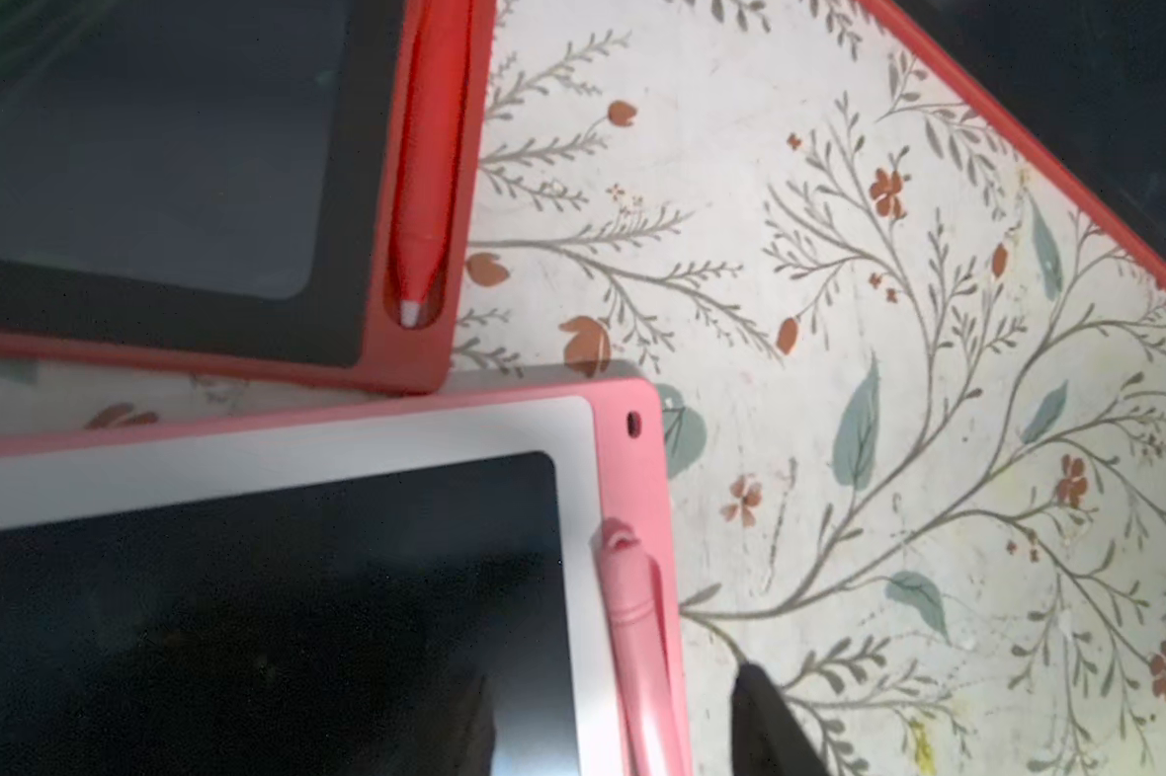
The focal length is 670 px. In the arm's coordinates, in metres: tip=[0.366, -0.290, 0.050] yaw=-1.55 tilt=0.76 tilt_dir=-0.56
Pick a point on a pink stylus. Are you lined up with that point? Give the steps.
Pink stylus: pixel (643, 705)
Where the gripper would land if lowered straight down: (534, 641)
Gap right in the image ≈ 0.022 m
Gap up in the image ≈ -0.013 m
Image right, in the arm's axes = (cos(yaw), sin(yaw)) = (cos(-1.55), sin(-1.55)) = (0.021, -1.000)
Image up, in the arm's axes = (-sin(yaw), cos(yaw)) = (1.000, 0.021)
Move = gap right × image right + gap up × image up = 0.022 × (0.021, -1.000) + (-0.013) × (1.000, 0.021) = (-0.013, -0.022) m
Target = tip + move = (0.366, -0.290) + (-0.013, -0.022) = (0.353, -0.312) m
Distance to move = √((-0.013)² + (-0.022)²) = 0.026 m
Lined up (within 0.02 m)? 0.026 ≥ 0.02, so no
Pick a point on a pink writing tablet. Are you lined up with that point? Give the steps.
Pink writing tablet: pixel (70, 479)
Where the gripper would land if lowered straight down: (534, 641)
Gap right in the image ≈ -0.069 m
Gap up in the image ≈ 0.028 m
Image right, in the arm's axes = (cos(yaw), sin(yaw)) = (cos(-1.55), sin(-1.55)) = (0.021, -1.000)
Image up, in the arm's axes = (-sin(yaw), cos(yaw)) = (1.000, 0.021)
Move = gap right × image right + gap up × image up = -0.069 × (0.021, -1.000) + 0.028 × (1.000, 0.021) = (0.027, 0.070) m
Target = tip + move = (0.366, -0.290) + (0.027, 0.070) = (0.393, -0.220) m
Distance to move = √(0.027² + 0.070²) = 0.075 m
Lined up (within 0.02 m)? 0.075 ≥ 0.02, so no
